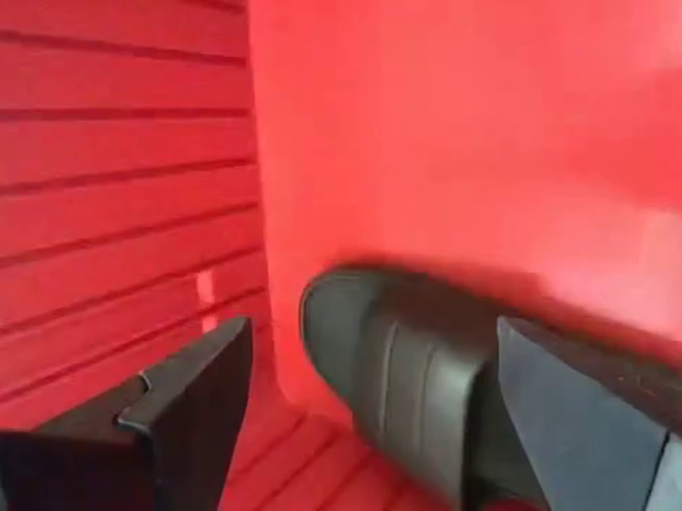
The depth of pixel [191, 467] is 7.0 centimetres.
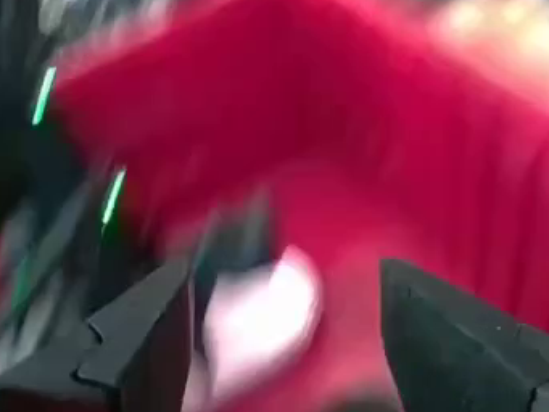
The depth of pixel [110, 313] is 7.5 centimetres.
